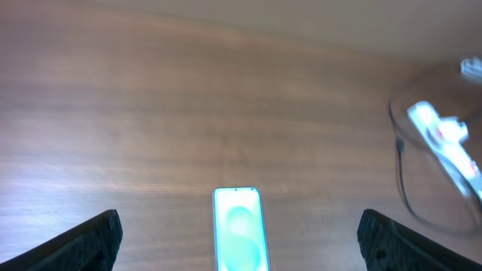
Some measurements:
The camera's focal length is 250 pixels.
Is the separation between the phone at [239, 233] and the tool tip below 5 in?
No
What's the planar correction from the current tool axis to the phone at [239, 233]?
0.1 in left; 8.0 in down
